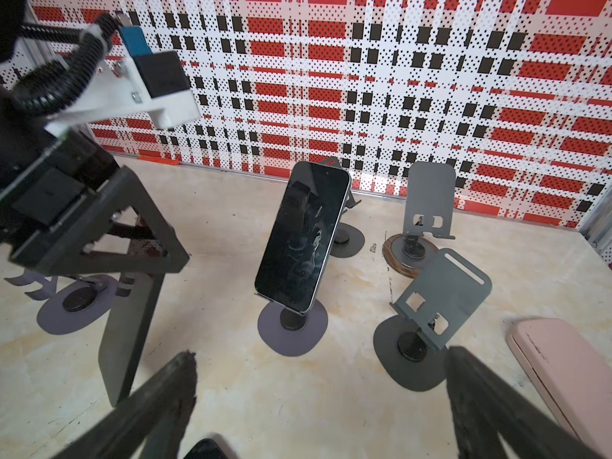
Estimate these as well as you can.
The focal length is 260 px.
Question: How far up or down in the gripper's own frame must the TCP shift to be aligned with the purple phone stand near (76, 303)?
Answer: Down: 142 millimeters.

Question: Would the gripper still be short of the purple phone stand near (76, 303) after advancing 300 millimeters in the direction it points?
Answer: No.

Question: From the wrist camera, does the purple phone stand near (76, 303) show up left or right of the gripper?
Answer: Left.

